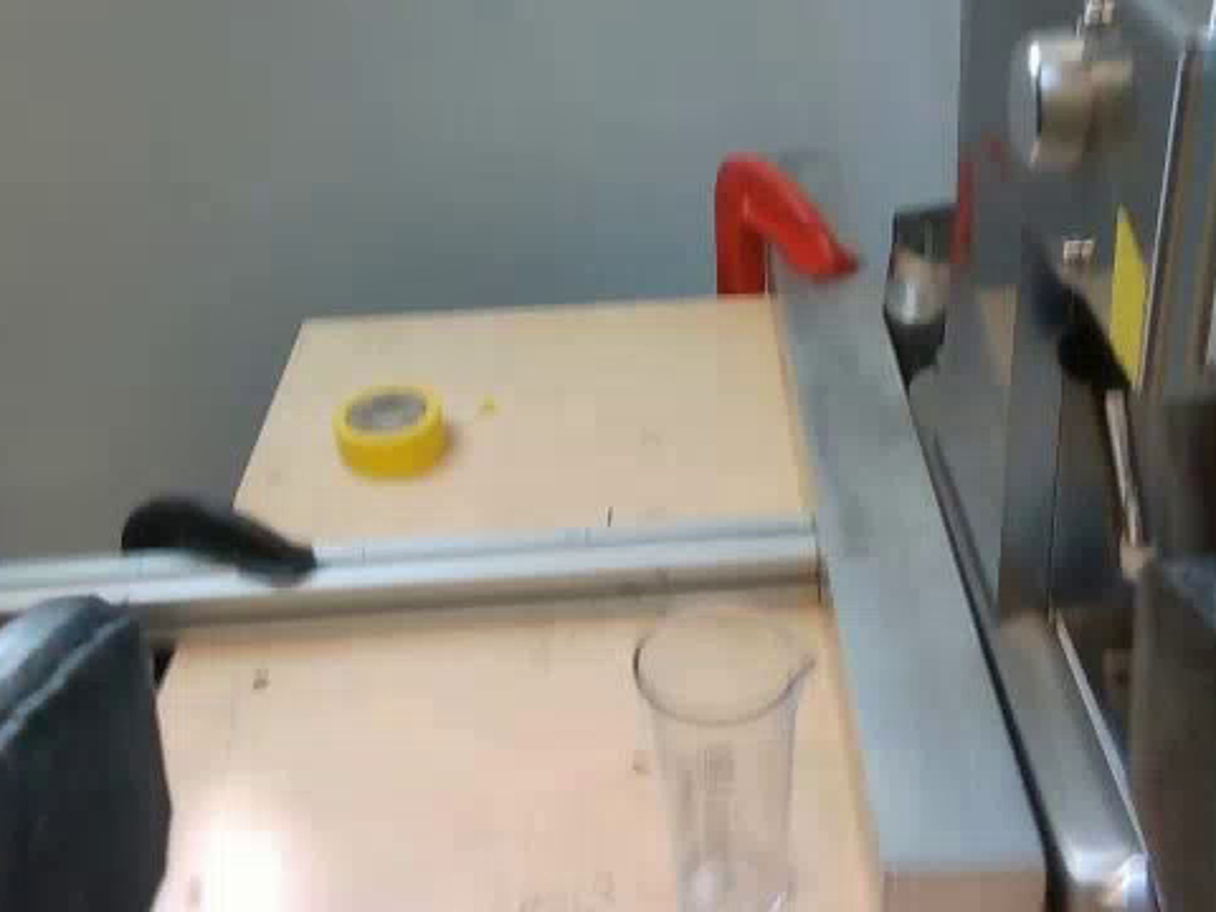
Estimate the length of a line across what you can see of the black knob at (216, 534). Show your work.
Real span: about 8.7 cm
Opposite edges: (127, 518), (311, 551)
Span in pixels = sqrt((311 - 127)^2 + (551 - 518)^2) = 187 px
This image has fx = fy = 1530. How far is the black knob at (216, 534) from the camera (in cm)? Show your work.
Distance = focal length * real span / span in pixels = 1530 * 8.7 / 187 = 71.2 cm
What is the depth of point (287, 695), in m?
0.646
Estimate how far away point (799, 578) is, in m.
0.663
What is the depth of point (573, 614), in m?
0.674
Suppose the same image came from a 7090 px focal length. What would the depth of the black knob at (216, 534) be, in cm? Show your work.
Distance = focal length * real span / span in pixels = 7090 * 8.7 / 187 = 329.9 cm
